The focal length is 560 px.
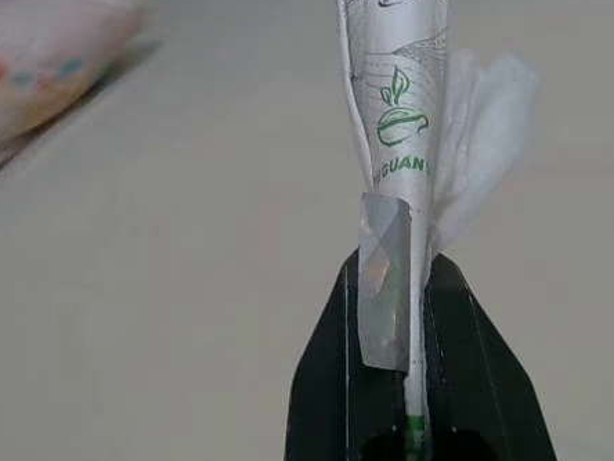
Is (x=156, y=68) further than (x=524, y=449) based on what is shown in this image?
Yes

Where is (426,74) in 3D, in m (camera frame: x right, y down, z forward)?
(0.024, -0.032, 0.110)

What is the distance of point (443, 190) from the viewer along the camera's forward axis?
0.361ft

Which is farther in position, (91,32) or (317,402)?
(91,32)

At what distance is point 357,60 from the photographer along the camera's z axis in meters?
0.121

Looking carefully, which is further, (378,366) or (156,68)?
(156,68)

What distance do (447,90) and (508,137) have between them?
1.8 centimetres

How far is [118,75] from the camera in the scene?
82.4 cm

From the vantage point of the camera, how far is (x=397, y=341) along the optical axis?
0.075 meters

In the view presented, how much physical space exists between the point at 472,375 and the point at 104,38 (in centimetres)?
81.3

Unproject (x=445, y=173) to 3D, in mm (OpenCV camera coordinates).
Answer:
(28, -12, 112)

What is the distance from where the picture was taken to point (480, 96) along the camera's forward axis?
0.125 meters

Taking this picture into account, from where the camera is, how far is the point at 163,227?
517 mm

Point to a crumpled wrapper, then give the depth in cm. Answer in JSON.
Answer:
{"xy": [396, 69], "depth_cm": 11.1}

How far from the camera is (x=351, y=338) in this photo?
0.252 ft

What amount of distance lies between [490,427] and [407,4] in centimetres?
8.8

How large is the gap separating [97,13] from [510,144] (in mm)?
780

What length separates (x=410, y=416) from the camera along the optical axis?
2.91 inches
